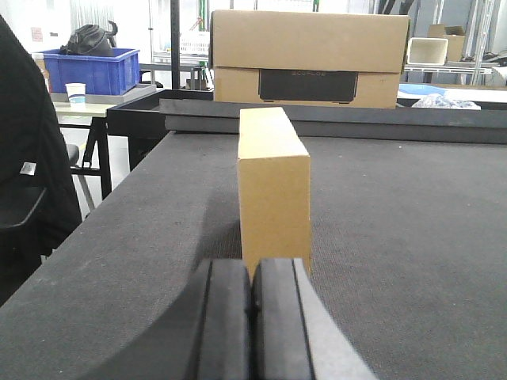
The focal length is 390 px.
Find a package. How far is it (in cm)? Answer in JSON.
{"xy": [273, 185], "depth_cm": 29.7}
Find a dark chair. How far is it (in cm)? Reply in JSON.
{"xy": [24, 191], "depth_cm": 91.9}
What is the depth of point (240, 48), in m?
0.93
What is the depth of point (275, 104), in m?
0.96
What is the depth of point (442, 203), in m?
0.60
